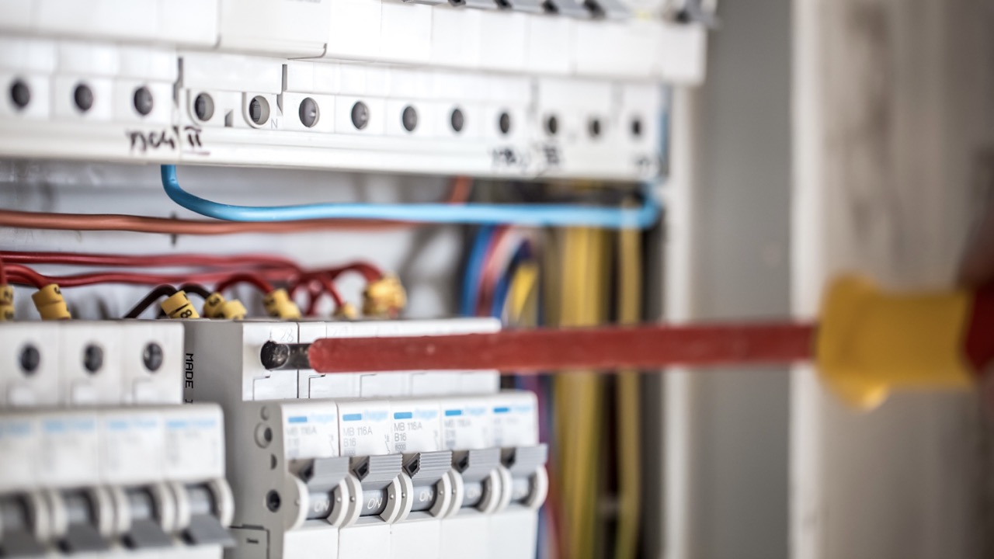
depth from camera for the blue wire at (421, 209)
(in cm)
About 46.1 cm.
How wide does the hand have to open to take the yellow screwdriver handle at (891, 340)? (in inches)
I'd say 1.0 in.
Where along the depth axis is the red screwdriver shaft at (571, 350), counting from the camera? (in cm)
The depth is 34.1 cm.
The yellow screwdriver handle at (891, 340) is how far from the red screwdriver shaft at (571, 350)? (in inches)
2.4 in
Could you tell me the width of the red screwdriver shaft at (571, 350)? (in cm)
That'd be about 0.7 cm.
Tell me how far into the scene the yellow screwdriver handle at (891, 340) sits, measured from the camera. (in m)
Maybe 0.314 m.
